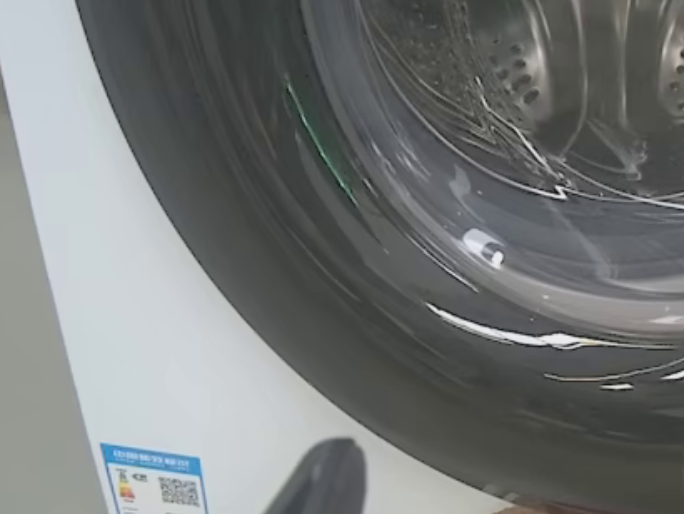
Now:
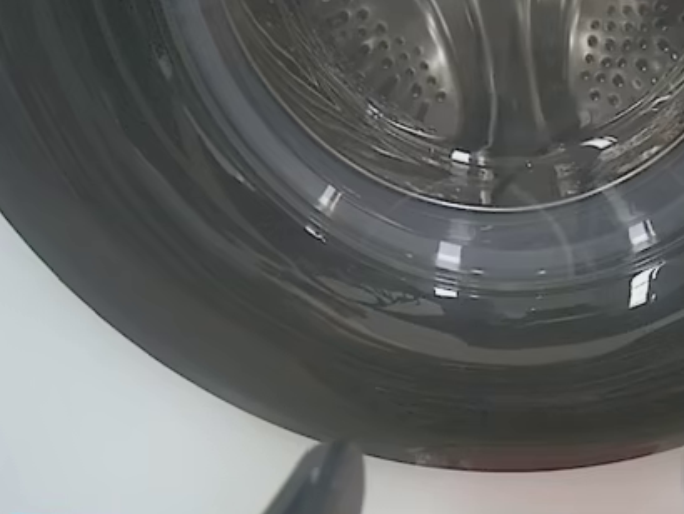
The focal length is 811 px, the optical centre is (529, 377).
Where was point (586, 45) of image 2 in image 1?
[678, 57]
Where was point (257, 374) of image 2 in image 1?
[350, 330]
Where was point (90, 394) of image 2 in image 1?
[191, 336]
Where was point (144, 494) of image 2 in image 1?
[225, 437]
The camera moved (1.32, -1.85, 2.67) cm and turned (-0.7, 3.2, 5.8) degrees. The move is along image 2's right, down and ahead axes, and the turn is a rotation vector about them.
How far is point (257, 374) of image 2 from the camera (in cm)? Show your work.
In image 1: (350, 330)
Lens distortion: small
With the camera's turn undone = (350, 330) rotated by (0.7, -3.2, -5.8) degrees = (297, 340)
Disparity in x = 297 − 257 = 40 px
Pixels from centre = 297 − 529 = -232 px
Depth = (focal length × move right − pixels from centre × move ahead) / disparity = (811 × 1.32 − (-232) × 2.67) / 40 = (1070.52 − (-619.44)) / 40 = 1689.96 / 40 = 42.2 cm
